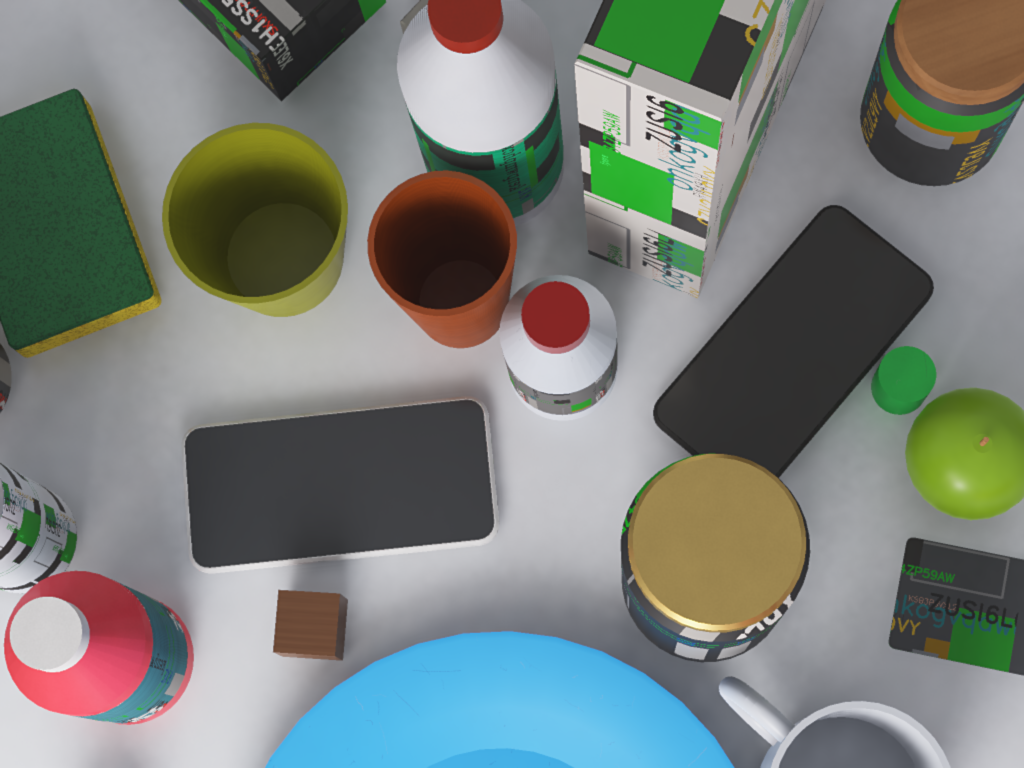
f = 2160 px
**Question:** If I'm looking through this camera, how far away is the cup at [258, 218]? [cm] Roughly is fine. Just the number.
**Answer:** 107

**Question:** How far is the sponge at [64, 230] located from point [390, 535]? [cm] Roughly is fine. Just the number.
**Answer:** 22

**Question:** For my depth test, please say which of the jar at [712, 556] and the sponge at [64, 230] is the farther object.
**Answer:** sponge

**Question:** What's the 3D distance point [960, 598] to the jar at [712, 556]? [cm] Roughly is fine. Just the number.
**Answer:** 19

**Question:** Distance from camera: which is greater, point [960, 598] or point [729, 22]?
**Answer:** point [960, 598]

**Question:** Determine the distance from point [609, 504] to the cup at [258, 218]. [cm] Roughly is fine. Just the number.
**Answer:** 23

